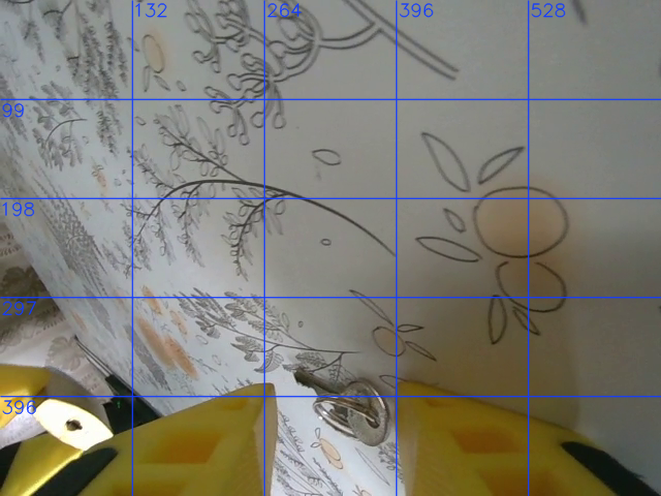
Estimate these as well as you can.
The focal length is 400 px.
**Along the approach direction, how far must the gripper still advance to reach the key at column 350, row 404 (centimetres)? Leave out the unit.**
1.3

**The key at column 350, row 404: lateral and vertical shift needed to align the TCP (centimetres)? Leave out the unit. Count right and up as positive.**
[0.4, -1.5]

